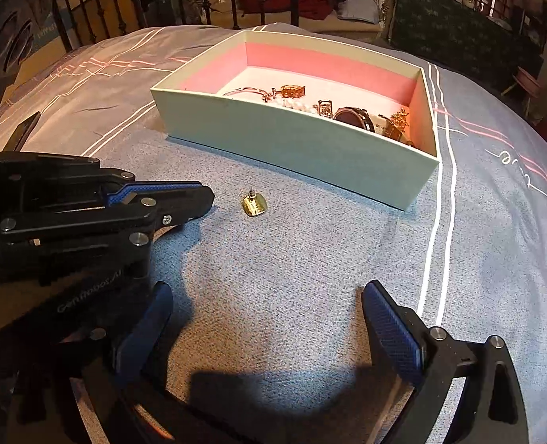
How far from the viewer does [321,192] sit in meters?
0.154

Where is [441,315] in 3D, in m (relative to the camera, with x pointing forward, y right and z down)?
(0.107, 0.096, 0.054)

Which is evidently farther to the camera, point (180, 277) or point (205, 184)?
point (205, 184)

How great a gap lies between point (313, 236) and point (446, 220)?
0.100 meters

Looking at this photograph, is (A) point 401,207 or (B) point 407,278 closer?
(B) point 407,278

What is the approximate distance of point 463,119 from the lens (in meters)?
0.207

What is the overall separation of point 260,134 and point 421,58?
2.546 meters

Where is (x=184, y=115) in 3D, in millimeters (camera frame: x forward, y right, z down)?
(160, -66, -79)

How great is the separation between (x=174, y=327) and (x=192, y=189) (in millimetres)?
74

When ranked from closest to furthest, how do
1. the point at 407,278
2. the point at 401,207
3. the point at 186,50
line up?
the point at 407,278 < the point at 401,207 < the point at 186,50

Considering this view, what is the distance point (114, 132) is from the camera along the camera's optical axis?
0.212 meters

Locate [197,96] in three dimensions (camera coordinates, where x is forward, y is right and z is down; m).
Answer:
(0.139, -0.049, -0.082)

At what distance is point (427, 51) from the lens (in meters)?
1.534

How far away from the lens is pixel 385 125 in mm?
176

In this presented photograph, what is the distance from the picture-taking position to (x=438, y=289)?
11.6 cm

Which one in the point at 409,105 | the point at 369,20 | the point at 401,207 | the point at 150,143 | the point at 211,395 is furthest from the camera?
the point at 369,20

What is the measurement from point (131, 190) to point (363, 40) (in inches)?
60.35

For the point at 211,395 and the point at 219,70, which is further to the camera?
the point at 219,70

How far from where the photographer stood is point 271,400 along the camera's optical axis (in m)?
0.091

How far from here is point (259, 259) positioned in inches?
5.12

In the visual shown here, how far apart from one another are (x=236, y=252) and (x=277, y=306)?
3.7 centimetres

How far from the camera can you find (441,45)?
141.0 centimetres

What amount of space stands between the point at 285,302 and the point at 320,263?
0.092 feet
